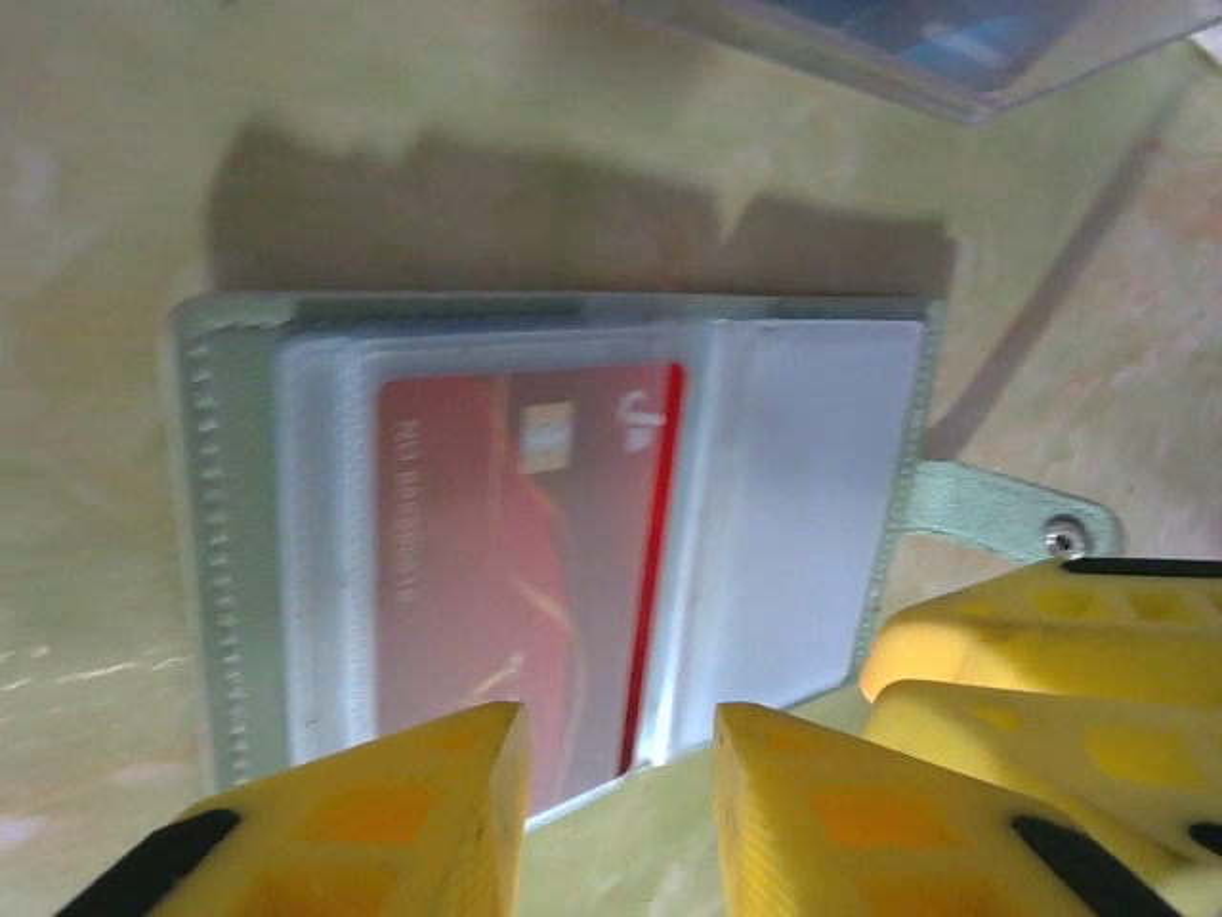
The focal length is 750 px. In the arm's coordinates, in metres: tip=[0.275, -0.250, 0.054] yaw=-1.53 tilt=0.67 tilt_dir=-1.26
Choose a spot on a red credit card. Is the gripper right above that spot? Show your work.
Red credit card: at (516, 574)
Where the gripper would land: (503, 592)
Offset right in the picture ≈ 0.003 m
Offset up in the picture ≈ 0.003 m
Picture right, in the arm's axes = (cos(yaw), sin(yaw)) = (cos(-1.53), sin(-1.53)) = (0.041, -0.999)
Picture up, in the arm's axes = (-sin(yaw), cos(yaw)) = (0.999, 0.041)
Move = offset right × picture right + offset up × picture up = 0.003 × (0.041, -0.999) + 0.003 × (0.999, 0.041) = (0.003, -0.003) m
New position = tip + move = (0.275, -0.250) + (0.003, -0.003) = (0.278, -0.253) m
Length of the move = √(0.003² + (-0.003)²) = 0.004 m
Lined up (within 0.02 m)? 0.004 < 0.02, so yes
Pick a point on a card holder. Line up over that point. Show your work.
Card holder: at (230, 535)
Where the gripper would land: (503, 592)
Offset right in the picture ≈ -0.036 m
Offset up in the picture ≈ 0.019 m
Picture right, in the arm's axes = (cos(yaw), sin(yaw)) = (cos(-1.53), sin(-1.53)) = (0.041, -0.999)
Picture up, in the arm's axes = (-sin(yaw), cos(yaw)) = (0.999, 0.041)
Move = offset right × picture right + offset up × picture up = -0.036 × (0.041, -0.999) + 0.019 × (0.999, 0.041) = (0.018, 0.037) m
New position = tip + move = (0.275, -0.250) + (0.018, 0.037) = (0.293, -0.213) m
Length of the move = √(0.018² + 0.037²) = 0.041 m
Lined up to begin with (within 0.02 m)? 0.041 ≥ 0.02, so no
